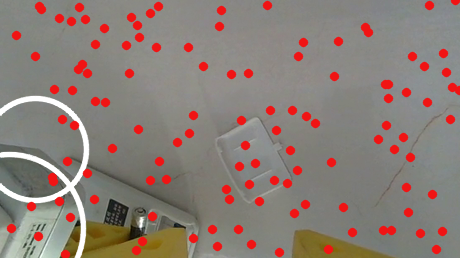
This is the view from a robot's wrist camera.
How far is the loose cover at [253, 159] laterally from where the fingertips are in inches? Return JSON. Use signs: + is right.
{"right_in": 0.4}
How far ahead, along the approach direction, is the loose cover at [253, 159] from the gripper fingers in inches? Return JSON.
{"estimate_in": 4.7}
